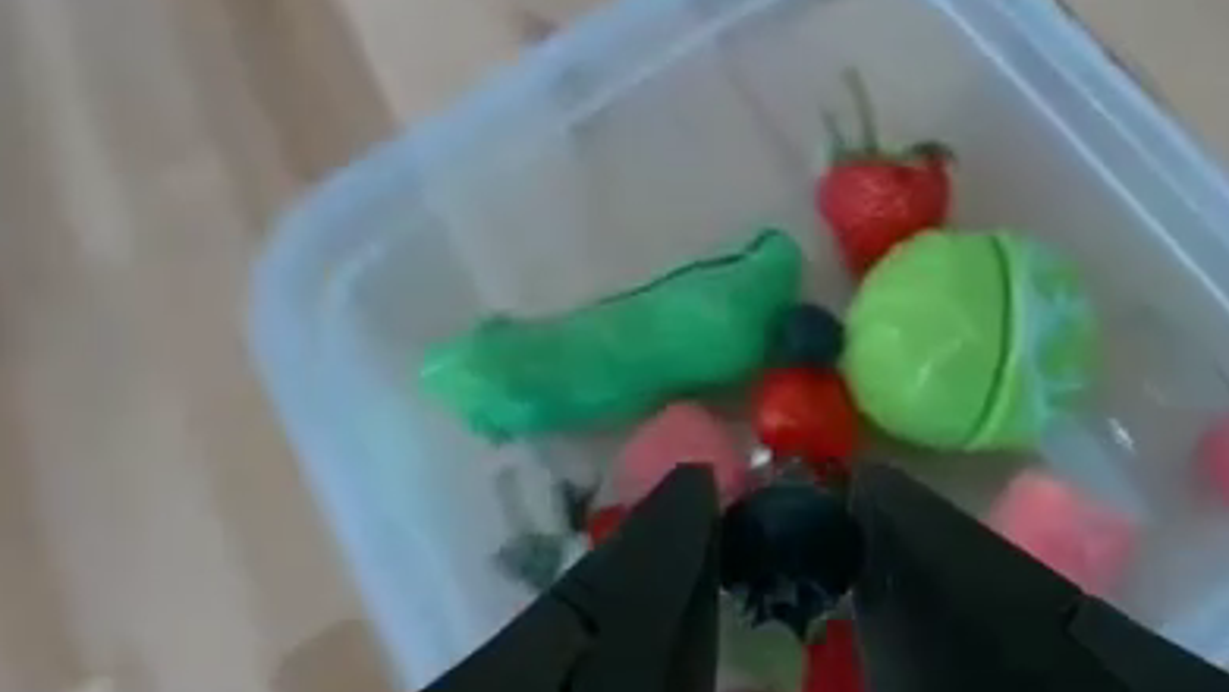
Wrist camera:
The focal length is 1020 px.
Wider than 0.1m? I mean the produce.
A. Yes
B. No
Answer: B. No
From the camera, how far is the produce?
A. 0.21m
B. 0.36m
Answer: A. 0.21m
